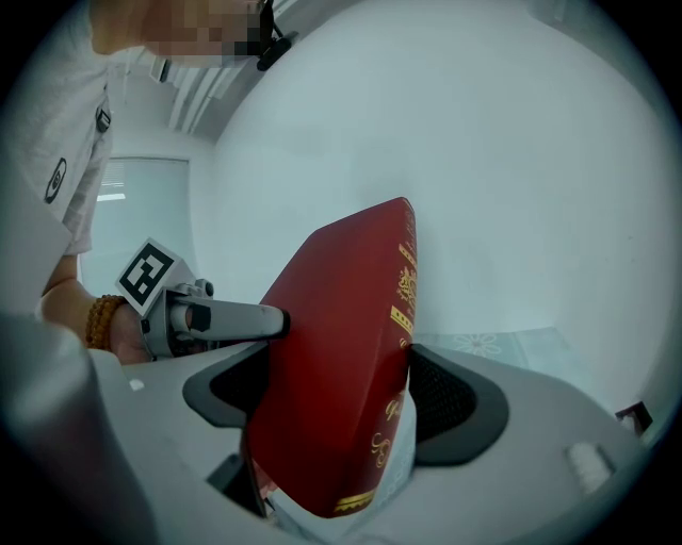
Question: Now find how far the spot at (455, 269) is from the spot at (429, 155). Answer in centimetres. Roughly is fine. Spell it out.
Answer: Thirty-eight centimetres.

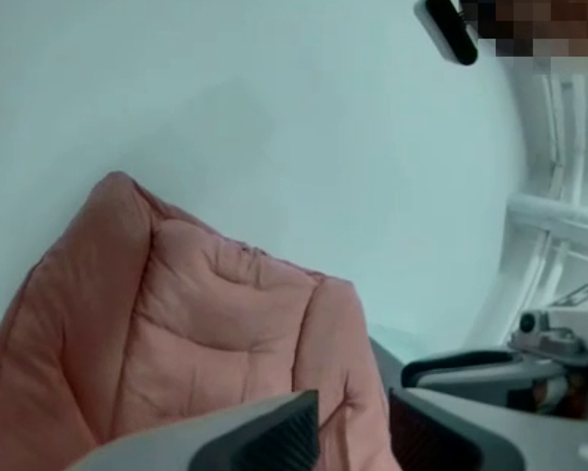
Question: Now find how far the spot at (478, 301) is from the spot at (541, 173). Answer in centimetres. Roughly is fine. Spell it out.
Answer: One hundred fifty-two centimetres.

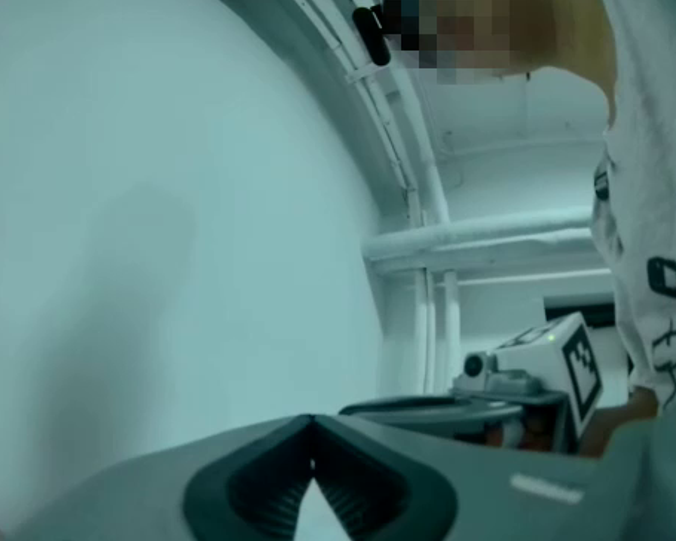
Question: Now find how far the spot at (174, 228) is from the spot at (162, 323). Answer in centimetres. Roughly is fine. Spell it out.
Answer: Twenty-three centimetres.

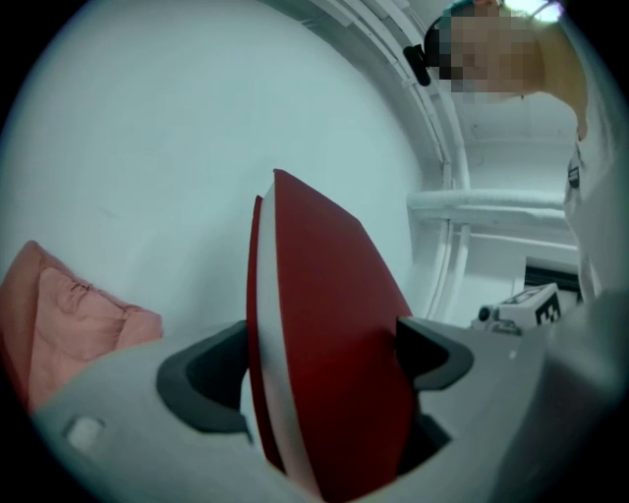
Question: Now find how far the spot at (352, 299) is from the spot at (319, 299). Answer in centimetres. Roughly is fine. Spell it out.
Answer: Three centimetres.

